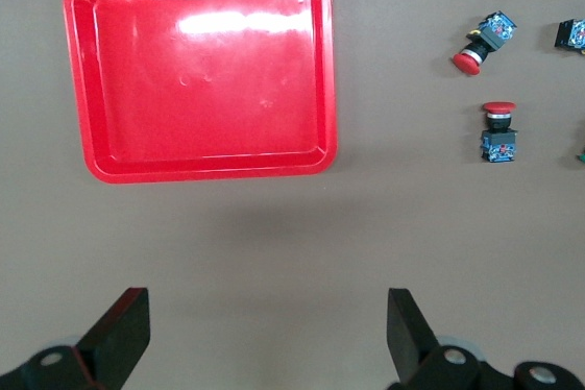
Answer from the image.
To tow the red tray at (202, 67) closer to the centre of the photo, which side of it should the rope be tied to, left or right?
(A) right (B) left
A
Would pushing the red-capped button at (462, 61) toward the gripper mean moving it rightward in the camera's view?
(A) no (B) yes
A
